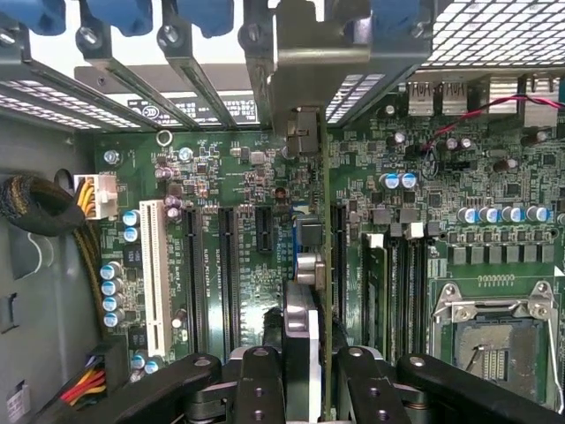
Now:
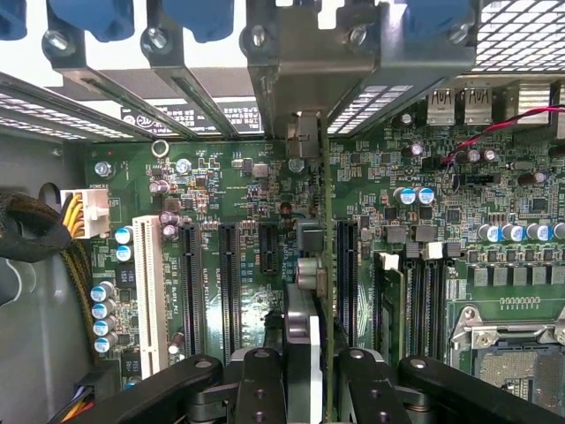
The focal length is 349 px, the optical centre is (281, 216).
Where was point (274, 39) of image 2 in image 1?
[266, 34]
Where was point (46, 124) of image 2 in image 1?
[65, 112]
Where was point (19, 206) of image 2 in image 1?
[39, 187]
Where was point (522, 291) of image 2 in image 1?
[497, 269]
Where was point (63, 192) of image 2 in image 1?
[76, 176]
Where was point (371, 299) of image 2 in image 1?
[359, 278]
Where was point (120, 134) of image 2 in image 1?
[128, 124]
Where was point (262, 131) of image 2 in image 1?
[258, 122]
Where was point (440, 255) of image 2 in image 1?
[421, 234]
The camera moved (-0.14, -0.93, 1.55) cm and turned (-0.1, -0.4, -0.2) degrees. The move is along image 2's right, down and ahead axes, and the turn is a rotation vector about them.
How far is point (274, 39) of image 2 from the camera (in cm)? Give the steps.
In image 1: (266, 34)
Lens distortion: small
Corrected for the turn = (266, 34) rotated by (0.1, 0.4, 0.2) degrees = (269, 33)
Shift in y = 33 − 39 = -6 px, too small to triangulate
Depth by eye ≈ 7.1 cm
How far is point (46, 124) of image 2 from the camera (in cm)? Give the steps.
In image 1: (65, 112)
Lens distortion: small
Corrected for the turn = (65, 112) rotated by (0.1, 0.4, 0.2) degrees = (69, 111)
Shift in x = 69 − 46 = 23 px
Pixels from centre = 69 − 281 = -212 px
Depth = (focal length × move right − pixels from centre × move ahead) / shift = (349 × (-0.14) − (-212) × 1.55) / 23 = (-48.86 − (-328.6)) / 23 = 279.74 / 23 = 12.2 cm
